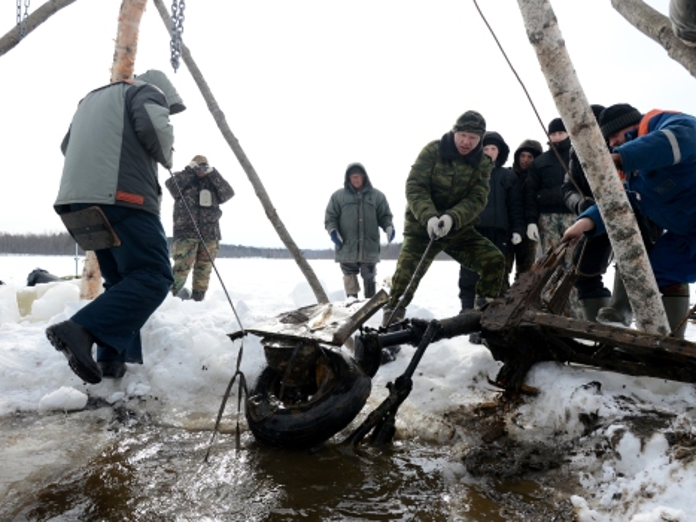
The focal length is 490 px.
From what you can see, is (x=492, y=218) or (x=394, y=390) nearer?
(x=394, y=390)

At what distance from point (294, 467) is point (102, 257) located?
1.96m

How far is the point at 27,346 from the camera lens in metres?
3.29

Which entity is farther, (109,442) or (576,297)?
(576,297)

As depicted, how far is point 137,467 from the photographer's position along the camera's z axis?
1.99 m

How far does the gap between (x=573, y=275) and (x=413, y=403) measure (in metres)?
1.21

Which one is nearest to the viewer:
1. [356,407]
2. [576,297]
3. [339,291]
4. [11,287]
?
[356,407]

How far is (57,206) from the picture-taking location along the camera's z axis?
2926 millimetres

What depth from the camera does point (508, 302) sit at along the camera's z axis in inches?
100

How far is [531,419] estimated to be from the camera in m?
2.45

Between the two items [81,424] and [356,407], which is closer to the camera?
[356,407]

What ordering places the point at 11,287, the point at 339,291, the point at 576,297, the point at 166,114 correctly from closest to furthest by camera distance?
1. the point at 166,114
2. the point at 576,297
3. the point at 11,287
4. the point at 339,291

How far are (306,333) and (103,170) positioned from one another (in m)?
1.60

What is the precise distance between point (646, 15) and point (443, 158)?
225cm

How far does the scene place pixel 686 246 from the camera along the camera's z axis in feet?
10.5

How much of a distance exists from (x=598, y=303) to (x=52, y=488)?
3983 mm

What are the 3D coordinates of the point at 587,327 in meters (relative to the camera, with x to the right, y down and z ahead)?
(1.05, 0.29, 2.21)

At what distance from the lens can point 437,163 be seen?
4.39 metres

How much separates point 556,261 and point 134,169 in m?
2.46

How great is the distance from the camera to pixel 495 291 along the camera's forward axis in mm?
4056

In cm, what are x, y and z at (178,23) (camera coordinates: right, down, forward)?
(-183, -255, 526)

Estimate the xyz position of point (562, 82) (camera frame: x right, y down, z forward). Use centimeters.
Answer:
(124, -103, 290)

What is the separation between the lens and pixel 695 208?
2.85 metres
